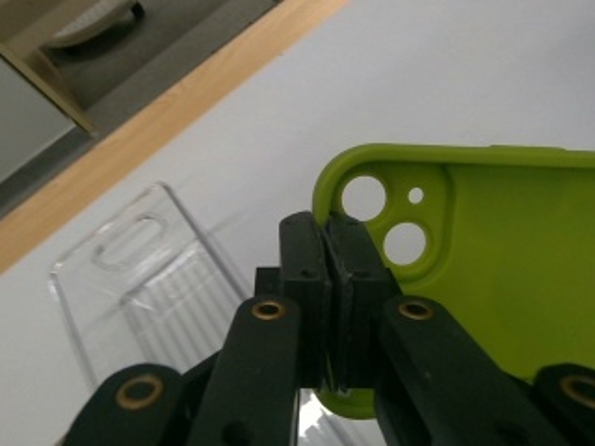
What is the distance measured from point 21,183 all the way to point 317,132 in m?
1.386

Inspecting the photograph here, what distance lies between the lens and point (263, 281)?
0.090m

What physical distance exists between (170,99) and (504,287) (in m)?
0.429

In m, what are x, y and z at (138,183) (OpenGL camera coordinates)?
(-0.153, 0.038, -0.378)

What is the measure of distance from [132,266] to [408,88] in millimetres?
277

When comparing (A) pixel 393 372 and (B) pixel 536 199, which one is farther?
(B) pixel 536 199

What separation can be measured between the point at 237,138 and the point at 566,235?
12.08 inches

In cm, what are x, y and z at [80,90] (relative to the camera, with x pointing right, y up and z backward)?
(-85.1, 52.2, -153.1)

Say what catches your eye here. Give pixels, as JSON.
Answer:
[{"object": "clear tray", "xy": [142, 279]}]

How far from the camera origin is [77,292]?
338 mm

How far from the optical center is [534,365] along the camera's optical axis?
0.108 m

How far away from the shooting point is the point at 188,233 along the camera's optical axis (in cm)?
33.5

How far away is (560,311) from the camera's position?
4.10 inches

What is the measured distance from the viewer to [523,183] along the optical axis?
0.096 m

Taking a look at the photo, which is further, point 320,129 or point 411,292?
point 320,129

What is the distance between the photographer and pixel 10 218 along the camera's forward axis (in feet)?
1.419

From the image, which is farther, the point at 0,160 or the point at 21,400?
the point at 0,160

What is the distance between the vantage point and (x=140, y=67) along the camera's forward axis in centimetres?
149.2
